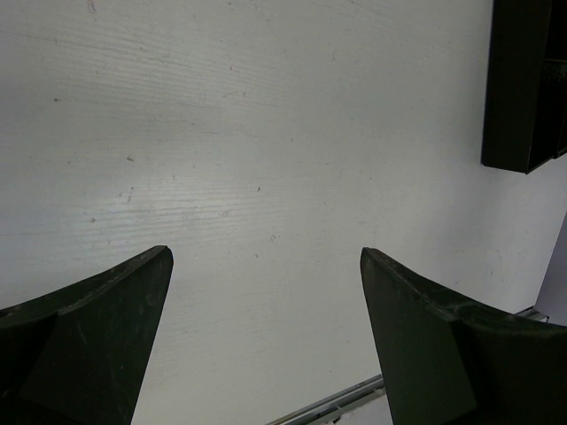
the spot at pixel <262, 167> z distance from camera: 26.2 cm.
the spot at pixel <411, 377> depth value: 9.4 cm.
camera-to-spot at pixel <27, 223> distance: 19.1 cm.
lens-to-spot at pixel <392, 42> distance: 29.5 cm.
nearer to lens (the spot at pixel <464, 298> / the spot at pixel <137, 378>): The spot at pixel <464, 298>.
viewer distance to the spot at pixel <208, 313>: 27.3 cm.
